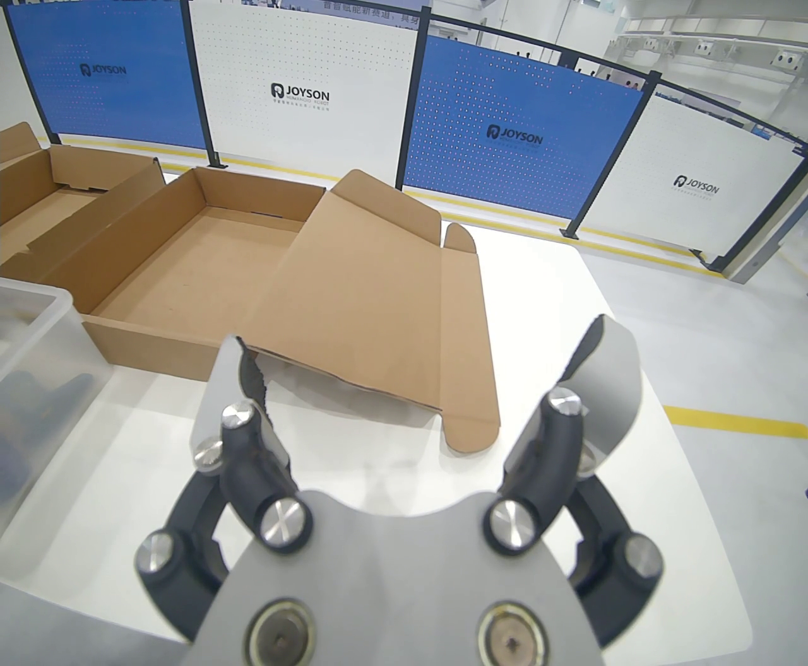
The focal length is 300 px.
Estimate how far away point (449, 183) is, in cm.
237.0
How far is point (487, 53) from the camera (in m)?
1.76
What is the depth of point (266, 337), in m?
0.27
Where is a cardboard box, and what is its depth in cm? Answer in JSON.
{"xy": [357, 294], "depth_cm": 35.4}
